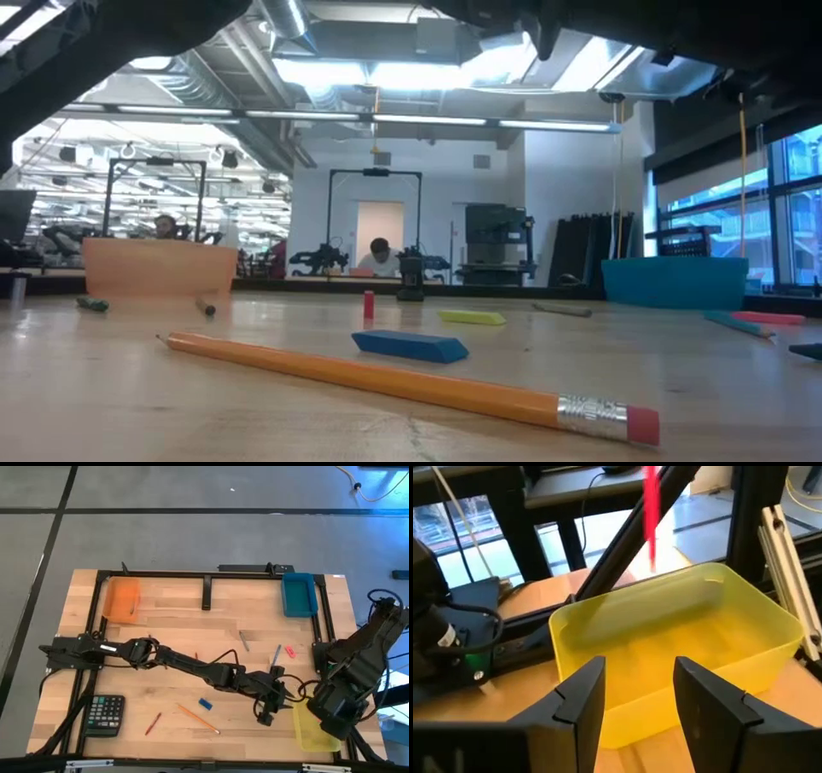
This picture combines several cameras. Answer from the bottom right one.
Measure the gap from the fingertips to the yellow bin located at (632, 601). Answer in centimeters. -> 18 cm
